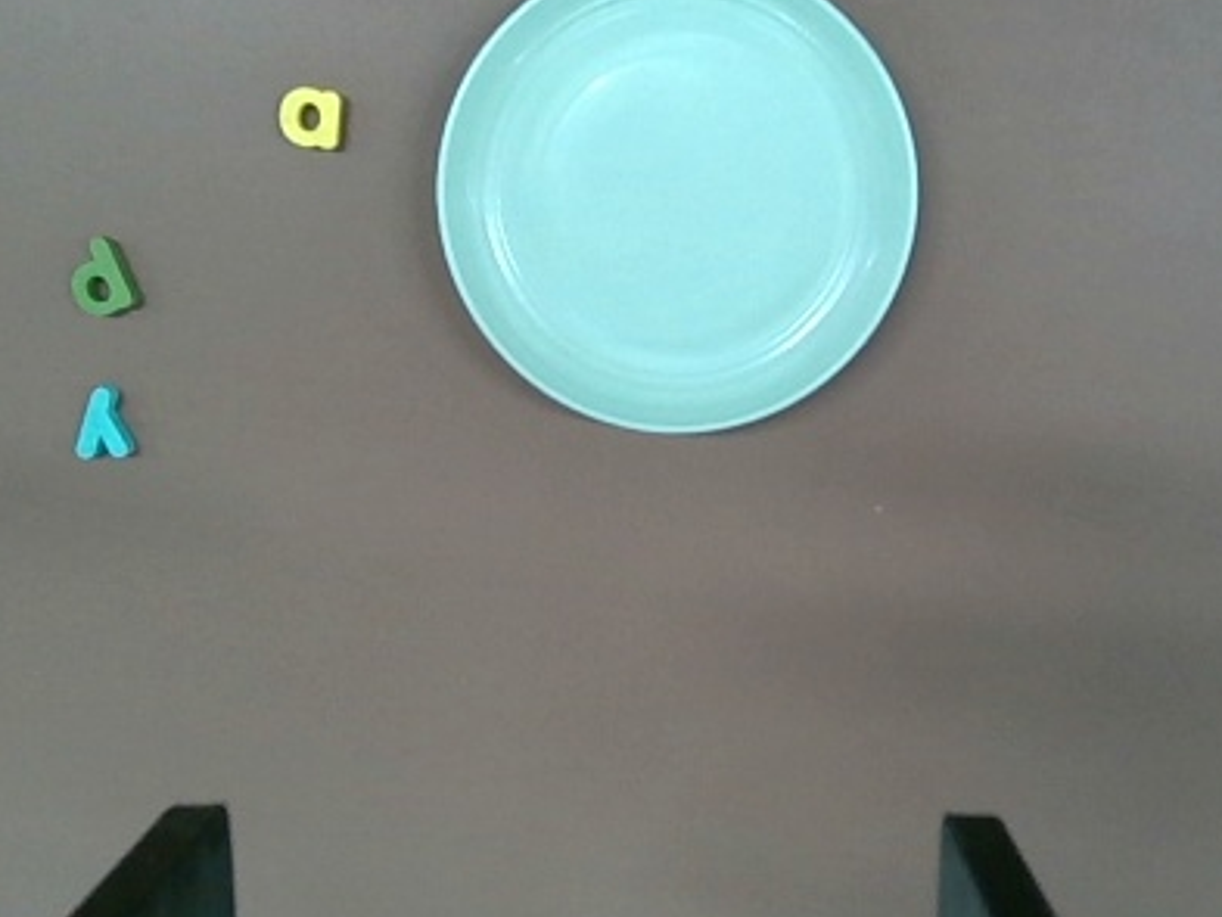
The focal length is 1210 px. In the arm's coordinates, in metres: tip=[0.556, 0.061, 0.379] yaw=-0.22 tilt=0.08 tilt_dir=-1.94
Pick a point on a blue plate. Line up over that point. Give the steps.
Blue plate: pixel (679, 156)
Going straight down, the gripper lands at: (652, 376)
Error right in the image ≈ 0.013 m
Error up in the image ≈ 0.095 m
Image right, in the arm's axes = (cos(yaw), sin(yaw)) = (cos(-0.22), sin(-0.22)) = (0.976, -0.218)
Image up, in the arm's axes = (-sin(yaw), cos(yaw)) = (0.218, 0.976)
Move = error right × image right + error up × image up = 0.013 × (0.976, -0.218) + 0.095 × (0.218, 0.976) = (0.033, 0.090) m
New position = tip + move = (0.556, 0.061) + (0.033, 0.090) = (0.589, 0.151) m
Distance to move = √(0.033² + 0.090²) = 0.096 m
Lined up before moving (within 0.02 m)? 0.096 ≥ 0.02, so no
